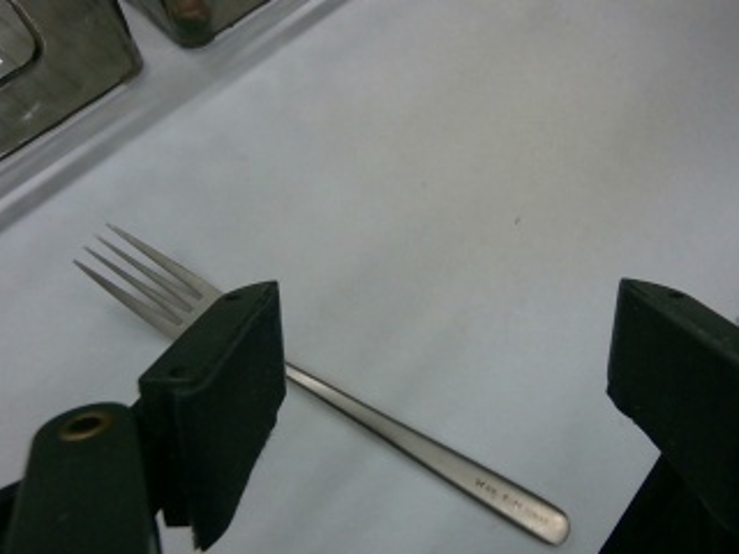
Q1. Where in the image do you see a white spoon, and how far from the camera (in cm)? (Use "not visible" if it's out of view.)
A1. not visible

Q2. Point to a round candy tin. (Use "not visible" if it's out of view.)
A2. not visible

